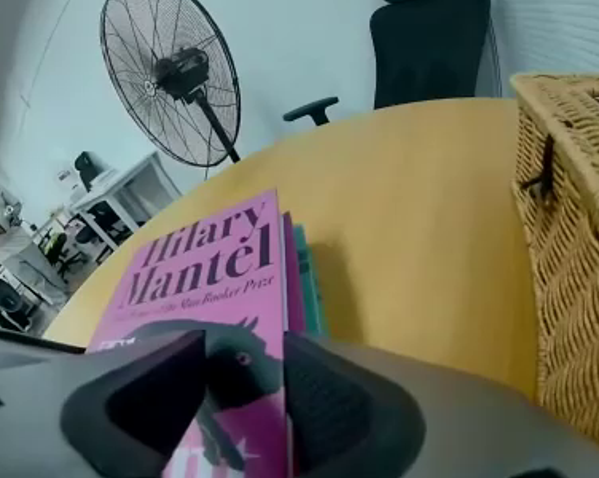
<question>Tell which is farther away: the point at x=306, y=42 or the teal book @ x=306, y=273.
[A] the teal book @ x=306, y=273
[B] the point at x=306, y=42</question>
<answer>B</answer>
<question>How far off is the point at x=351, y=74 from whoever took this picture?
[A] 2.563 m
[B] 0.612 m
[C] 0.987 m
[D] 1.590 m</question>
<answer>C</answer>
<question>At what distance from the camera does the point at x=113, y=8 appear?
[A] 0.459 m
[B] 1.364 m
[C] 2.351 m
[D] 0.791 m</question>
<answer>A</answer>
